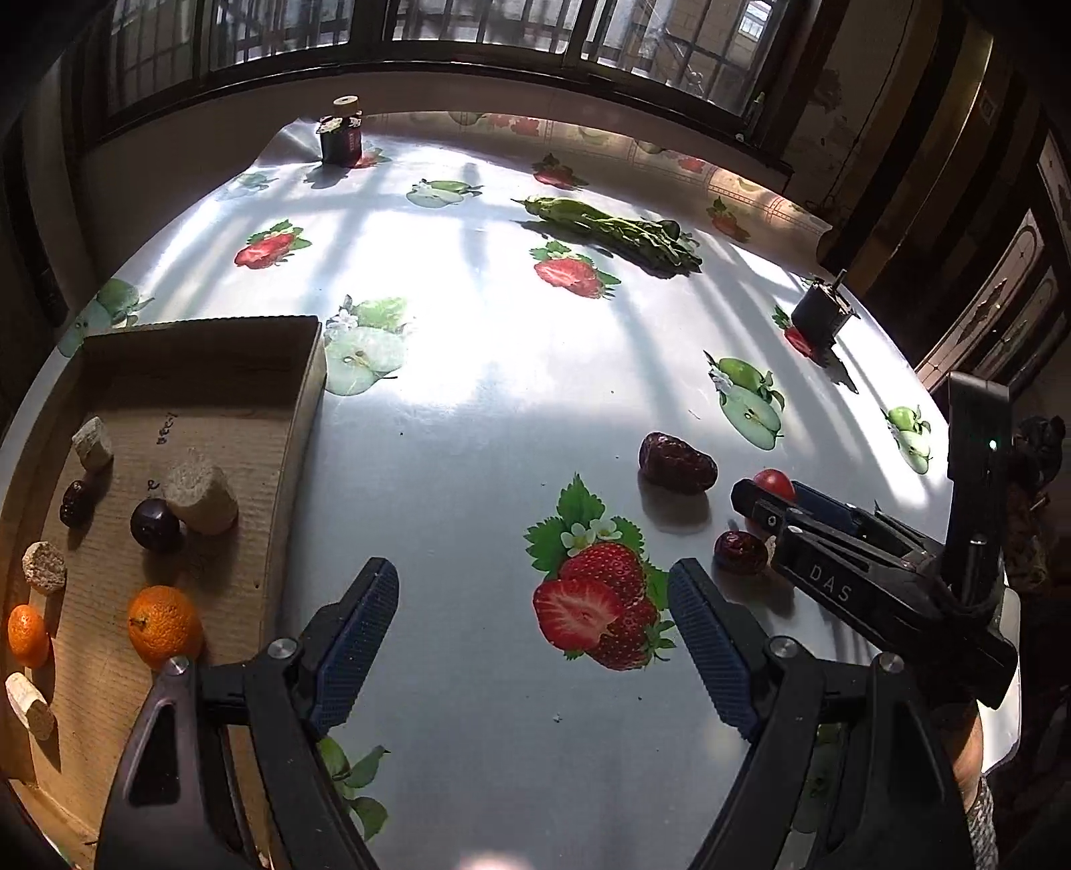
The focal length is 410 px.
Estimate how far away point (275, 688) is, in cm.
5.8
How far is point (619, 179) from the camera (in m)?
0.48
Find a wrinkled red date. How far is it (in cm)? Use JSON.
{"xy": [671, 463], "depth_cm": 19.7}
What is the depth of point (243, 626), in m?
0.13
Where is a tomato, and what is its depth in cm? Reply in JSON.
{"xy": [775, 481], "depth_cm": 20.4}
